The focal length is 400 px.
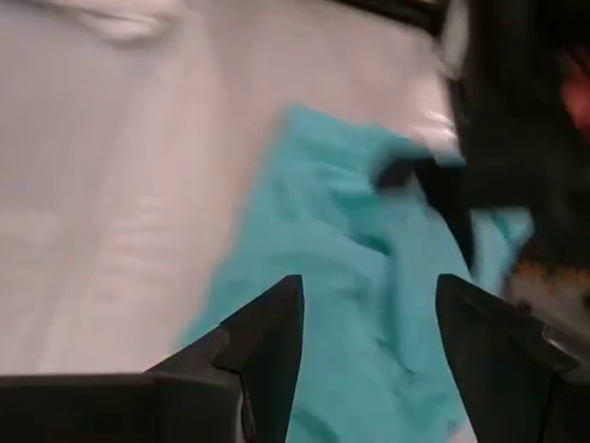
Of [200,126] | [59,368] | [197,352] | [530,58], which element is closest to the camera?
[197,352]

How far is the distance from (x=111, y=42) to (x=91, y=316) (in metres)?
0.338

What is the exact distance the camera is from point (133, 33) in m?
0.501

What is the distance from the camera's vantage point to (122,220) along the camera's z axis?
38.9 centimetres

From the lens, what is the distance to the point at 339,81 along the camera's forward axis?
22.52 inches

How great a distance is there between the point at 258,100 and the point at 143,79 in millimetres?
135

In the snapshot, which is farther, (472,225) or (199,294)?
(199,294)

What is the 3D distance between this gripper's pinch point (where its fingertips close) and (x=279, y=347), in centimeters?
4.1

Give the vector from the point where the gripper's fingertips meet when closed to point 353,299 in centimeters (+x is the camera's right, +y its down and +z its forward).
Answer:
(3.4, 5.1, 25.3)

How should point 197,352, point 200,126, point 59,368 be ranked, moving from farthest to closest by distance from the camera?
1. point 200,126
2. point 59,368
3. point 197,352

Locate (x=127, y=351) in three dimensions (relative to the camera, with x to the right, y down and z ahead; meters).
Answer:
(-0.134, 0.105, 0.332)

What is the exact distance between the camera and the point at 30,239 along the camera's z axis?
0.363 meters

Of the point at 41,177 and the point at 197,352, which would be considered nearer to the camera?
the point at 197,352

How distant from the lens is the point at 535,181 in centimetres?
18.3

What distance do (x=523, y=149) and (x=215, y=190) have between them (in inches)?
12.22

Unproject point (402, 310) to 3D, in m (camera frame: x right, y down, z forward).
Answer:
(0.098, 0.080, 0.351)

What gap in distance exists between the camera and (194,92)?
49.2 cm

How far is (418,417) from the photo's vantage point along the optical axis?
0.318 metres

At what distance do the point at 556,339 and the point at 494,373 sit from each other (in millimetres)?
12

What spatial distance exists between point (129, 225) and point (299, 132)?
0.691 ft

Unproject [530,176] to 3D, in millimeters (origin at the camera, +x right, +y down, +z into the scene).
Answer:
(115, -22, 184)

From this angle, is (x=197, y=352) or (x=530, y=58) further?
(x=530, y=58)

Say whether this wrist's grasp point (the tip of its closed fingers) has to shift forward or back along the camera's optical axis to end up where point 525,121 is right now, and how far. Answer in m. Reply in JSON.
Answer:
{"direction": "forward", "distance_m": 0.093}

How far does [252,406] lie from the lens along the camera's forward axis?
0.060 meters

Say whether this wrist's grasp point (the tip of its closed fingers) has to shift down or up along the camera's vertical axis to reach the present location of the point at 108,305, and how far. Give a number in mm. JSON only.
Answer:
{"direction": "down", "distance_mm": 51}

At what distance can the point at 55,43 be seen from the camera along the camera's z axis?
477 mm

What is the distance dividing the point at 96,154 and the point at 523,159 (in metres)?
0.389
